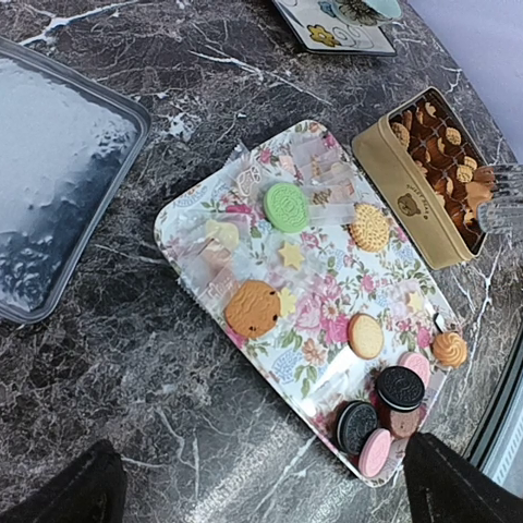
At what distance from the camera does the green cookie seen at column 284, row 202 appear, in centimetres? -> Approx. 30.7 centimetres
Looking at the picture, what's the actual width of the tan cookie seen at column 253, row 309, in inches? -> Approx. 1.5 inches
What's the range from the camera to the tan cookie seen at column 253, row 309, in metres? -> Approx. 0.269 metres
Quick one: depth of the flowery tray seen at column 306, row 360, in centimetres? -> Approx. 28.7 centimetres
